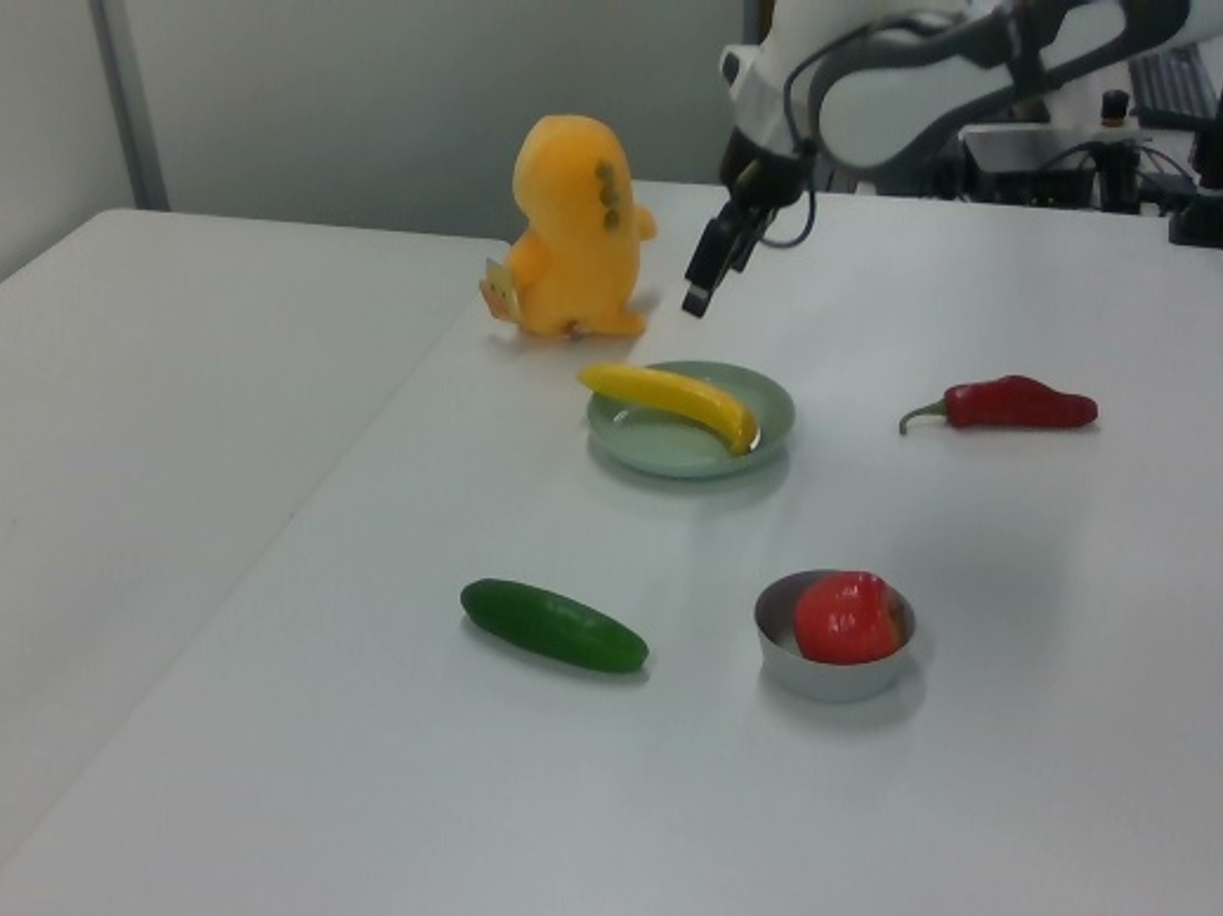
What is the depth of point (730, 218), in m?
1.217
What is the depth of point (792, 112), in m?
1.134
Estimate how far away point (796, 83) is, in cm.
112.0
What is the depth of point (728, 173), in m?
1.208
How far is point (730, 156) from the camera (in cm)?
120.2
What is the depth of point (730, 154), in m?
1.203
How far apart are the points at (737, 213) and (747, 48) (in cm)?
13.6
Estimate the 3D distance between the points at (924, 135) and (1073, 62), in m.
0.105
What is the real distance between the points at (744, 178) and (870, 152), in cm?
18.7
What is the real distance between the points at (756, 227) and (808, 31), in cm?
18.6
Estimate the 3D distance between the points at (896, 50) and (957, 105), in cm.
5.8
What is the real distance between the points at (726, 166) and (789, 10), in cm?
14.7
